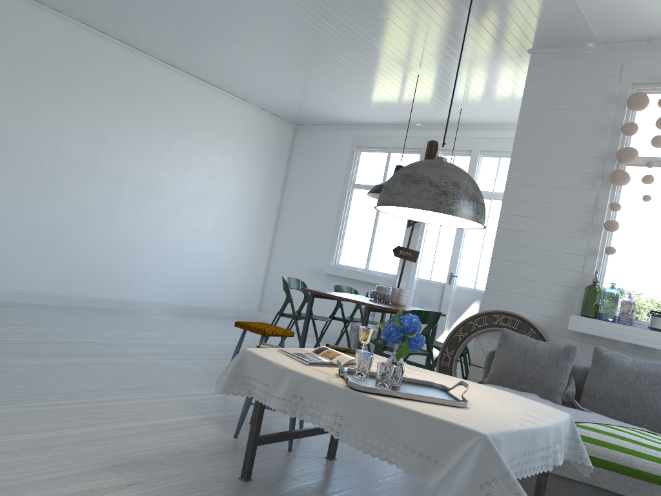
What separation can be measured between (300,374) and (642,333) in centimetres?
321

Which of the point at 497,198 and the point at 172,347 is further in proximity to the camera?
the point at 497,198

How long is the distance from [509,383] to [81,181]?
6.04 meters

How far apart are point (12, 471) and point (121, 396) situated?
148 cm

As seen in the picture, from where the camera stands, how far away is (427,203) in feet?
9.16

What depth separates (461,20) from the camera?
5.26m

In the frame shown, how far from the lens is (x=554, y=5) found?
15.3 ft

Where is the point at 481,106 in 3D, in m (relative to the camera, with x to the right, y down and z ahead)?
(1.99, -2.00, 7.52)

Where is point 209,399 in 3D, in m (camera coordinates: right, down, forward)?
(-0.96, 1.12, 4.56)

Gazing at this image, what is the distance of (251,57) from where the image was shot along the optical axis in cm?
742

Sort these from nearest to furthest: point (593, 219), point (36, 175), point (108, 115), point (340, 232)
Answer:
point (593, 219) < point (36, 175) < point (108, 115) < point (340, 232)

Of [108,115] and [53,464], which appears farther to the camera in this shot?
[108,115]

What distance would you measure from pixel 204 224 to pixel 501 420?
24.7ft

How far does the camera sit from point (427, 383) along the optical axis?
2983mm

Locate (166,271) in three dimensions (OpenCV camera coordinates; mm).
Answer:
(-2568, 206, 8948)

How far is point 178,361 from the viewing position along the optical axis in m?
5.71

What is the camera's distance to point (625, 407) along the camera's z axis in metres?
4.17

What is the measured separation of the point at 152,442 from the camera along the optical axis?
3.40 meters

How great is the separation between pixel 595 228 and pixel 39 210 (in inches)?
255

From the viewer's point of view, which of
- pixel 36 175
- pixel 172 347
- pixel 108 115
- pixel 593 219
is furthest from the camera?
pixel 108 115

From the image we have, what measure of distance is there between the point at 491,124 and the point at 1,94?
638 cm

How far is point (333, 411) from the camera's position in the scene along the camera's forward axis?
2581 millimetres

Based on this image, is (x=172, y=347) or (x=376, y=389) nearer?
(x=376, y=389)
